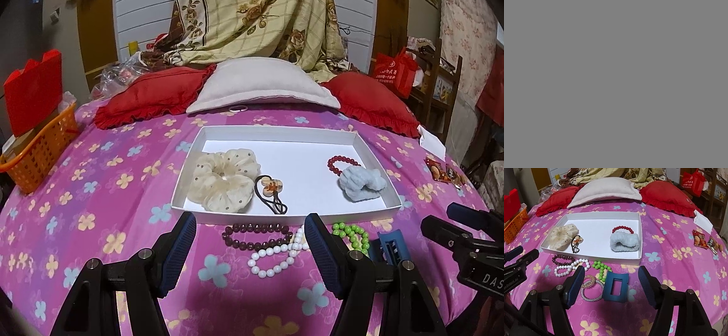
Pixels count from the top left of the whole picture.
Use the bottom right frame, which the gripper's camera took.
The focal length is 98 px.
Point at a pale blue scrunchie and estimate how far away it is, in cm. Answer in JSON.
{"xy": [624, 240], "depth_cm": 25.1}
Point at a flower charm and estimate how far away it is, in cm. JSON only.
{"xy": [576, 243], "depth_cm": 30.6}
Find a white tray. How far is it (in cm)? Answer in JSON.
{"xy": [638, 261], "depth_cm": 22.2}
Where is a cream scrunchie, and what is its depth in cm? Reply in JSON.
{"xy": [561, 237], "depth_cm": 30.5}
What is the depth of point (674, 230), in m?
0.31
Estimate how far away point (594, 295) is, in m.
0.20
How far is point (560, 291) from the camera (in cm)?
6.5
